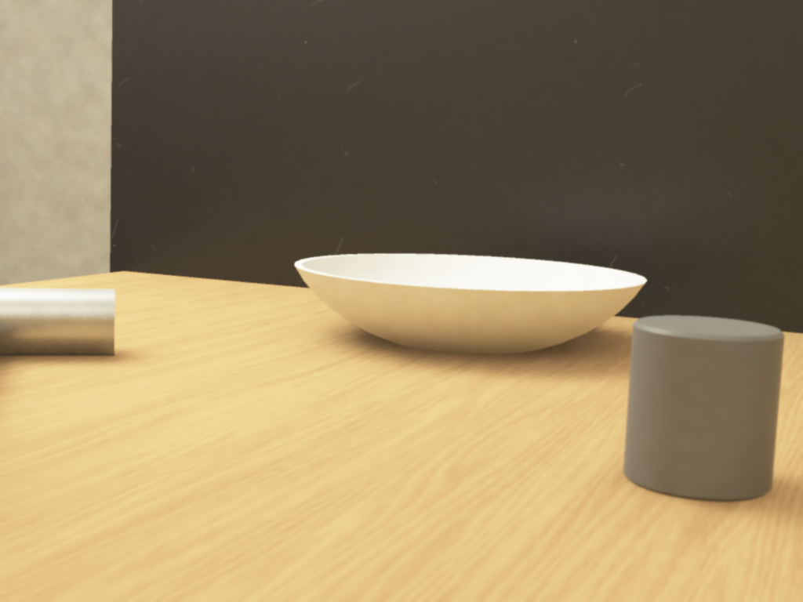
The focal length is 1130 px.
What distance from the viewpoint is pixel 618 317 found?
0.64 metres

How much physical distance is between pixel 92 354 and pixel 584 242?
306 mm

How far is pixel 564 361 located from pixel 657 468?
197 millimetres

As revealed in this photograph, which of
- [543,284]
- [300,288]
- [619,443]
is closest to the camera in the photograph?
[619,443]

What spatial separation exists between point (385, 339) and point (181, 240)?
0.902ft

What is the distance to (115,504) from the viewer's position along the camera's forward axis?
0.877ft

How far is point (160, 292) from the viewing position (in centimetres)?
67.0

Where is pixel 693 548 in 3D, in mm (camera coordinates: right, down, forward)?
(65, 55, 253)

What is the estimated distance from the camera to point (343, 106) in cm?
70.2

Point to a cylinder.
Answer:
(703, 407)

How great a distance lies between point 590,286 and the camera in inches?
22.44

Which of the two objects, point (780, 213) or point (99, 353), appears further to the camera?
point (780, 213)

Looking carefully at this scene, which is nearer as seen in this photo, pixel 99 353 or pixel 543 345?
pixel 99 353

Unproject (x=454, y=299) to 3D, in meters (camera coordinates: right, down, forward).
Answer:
(0.021, 0.000, 0.457)

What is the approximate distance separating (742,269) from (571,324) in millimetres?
179

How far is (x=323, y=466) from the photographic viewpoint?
1.011 feet

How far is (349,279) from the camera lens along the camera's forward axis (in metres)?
0.47

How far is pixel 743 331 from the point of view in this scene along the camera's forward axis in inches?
11.58
